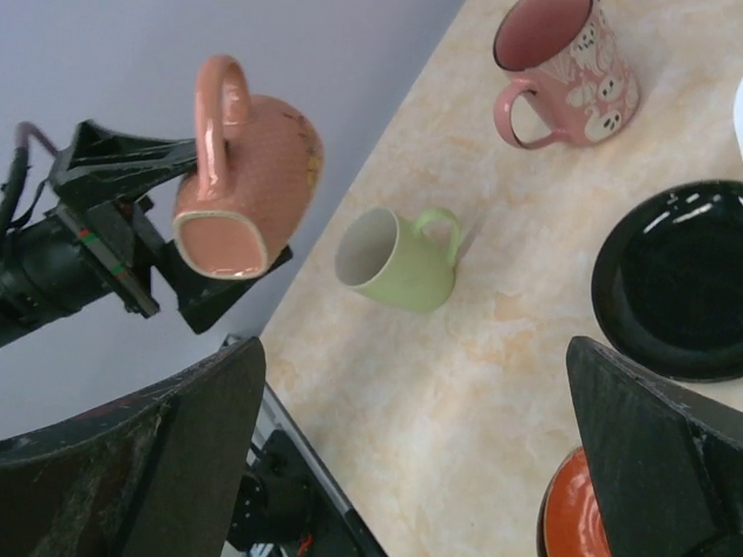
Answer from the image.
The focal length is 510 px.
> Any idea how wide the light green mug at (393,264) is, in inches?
4in
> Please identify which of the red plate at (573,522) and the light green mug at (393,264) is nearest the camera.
the red plate
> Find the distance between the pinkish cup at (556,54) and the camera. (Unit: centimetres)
38cm
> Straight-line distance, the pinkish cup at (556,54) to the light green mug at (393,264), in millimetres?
207mm
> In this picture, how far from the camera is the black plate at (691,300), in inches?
14in
